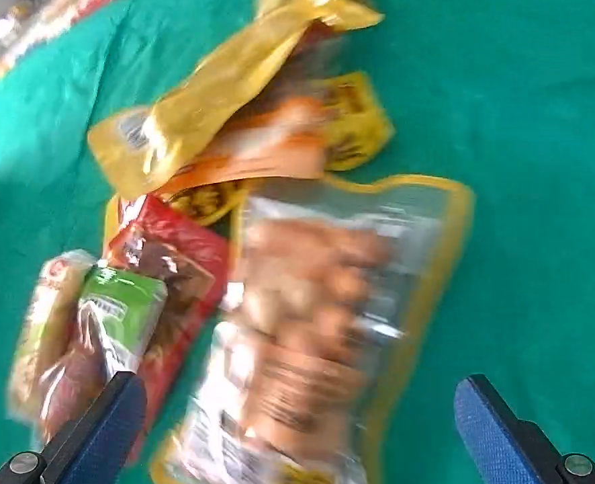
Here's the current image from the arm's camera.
[request] How much distance lies between the point at (x=202, y=343) and the point at (x=453, y=163), point to point (inches)?
[reply] 5.4 inches
[request] the depth at the point at (x=583, y=355) (inches)?
[reply] 4.9 inches
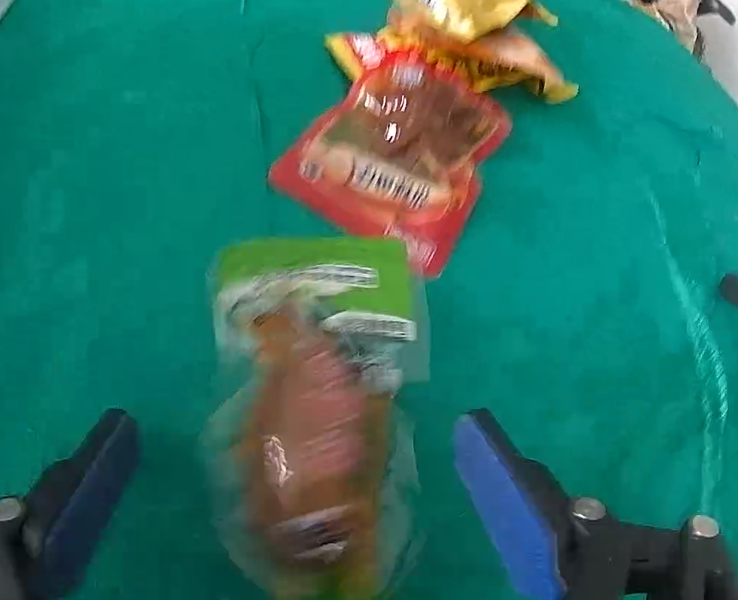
[request] How much distance lies between the point at (x=623, y=299) and the point at (x=213, y=420), point to point (inches)?
[reply] 7.2 inches
[request] the depth at the point at (x=196, y=342) (inches)?
[reply] 5.2 inches
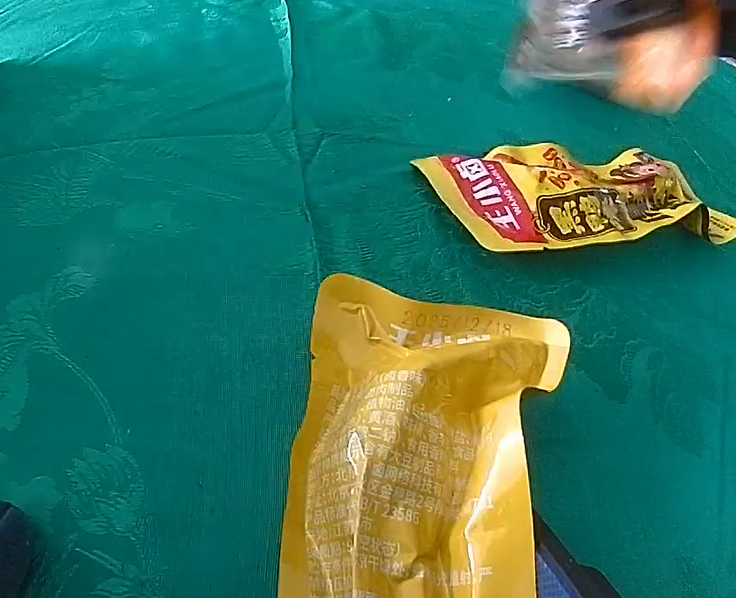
[request] How much distance lies between the point at (x=149, y=205) and the point at (x=217, y=38), point to point (inches)?
[reply] 6.1 inches
[request] the depth at the point at (x=279, y=204) (inches)?
[reply] 6.9 inches
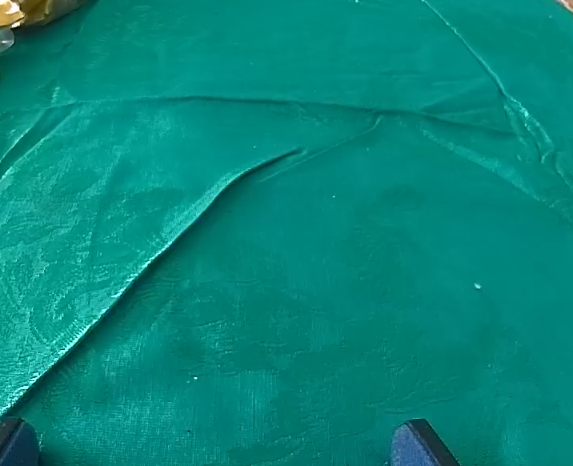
[request] How much distance lies between the point at (x=347, y=306) and the point at (x=186, y=355), point to point (inches)?
[reply] 1.9 inches
[request] the depth at the point at (x=32, y=465) (inches)?
[reply] 3.7 inches
